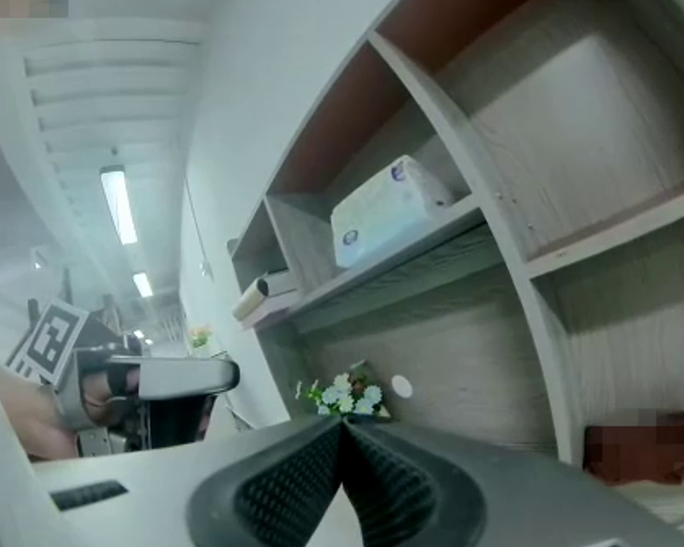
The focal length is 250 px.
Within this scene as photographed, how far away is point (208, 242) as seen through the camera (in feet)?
4.754

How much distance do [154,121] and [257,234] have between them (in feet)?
6.467

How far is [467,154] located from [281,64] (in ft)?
2.143

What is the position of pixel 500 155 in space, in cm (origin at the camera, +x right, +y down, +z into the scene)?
(19.3, -14.7, 25.9)

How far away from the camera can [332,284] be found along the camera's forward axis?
341 mm

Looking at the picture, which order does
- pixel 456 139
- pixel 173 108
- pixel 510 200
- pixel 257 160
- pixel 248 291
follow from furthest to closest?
pixel 173 108
pixel 257 160
pixel 248 291
pixel 510 200
pixel 456 139

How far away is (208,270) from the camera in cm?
159.5

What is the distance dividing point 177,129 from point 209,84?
1042mm

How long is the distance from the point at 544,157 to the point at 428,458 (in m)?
0.323

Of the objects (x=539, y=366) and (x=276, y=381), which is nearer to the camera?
(x=539, y=366)

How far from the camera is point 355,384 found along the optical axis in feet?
1.539

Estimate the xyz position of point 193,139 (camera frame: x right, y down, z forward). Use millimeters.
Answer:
(-969, -893, 1384)

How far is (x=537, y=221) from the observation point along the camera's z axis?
24.2 centimetres

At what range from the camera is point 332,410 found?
0.436m

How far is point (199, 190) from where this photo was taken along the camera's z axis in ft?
4.616

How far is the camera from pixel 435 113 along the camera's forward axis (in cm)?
18.6

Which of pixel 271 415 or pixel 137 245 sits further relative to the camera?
pixel 137 245

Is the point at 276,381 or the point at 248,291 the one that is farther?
the point at 276,381

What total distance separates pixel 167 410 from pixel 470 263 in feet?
1.255

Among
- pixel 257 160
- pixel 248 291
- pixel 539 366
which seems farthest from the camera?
pixel 257 160

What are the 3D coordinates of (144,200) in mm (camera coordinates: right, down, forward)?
(-2064, -800, 2148)

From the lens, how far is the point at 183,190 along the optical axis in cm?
187.8

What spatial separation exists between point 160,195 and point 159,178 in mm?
227
